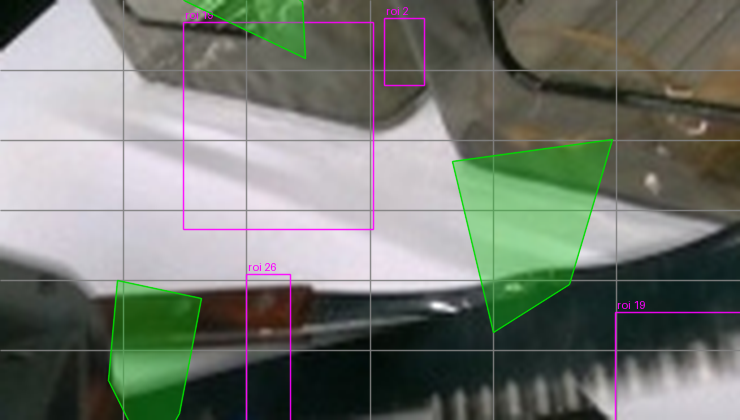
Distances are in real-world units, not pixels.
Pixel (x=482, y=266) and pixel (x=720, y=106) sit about 6.2 cm from each other.
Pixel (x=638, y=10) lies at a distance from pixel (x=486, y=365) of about 11.6 cm.
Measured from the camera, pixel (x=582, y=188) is 22.8 cm away.
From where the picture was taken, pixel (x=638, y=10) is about 18.0 cm away.
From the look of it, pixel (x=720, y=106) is 18.2 cm from the camera.
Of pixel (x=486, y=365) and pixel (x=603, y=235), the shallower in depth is pixel (x=486, y=365).
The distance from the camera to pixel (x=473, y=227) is 23.5 cm.
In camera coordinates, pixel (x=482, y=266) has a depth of 22.5 cm.
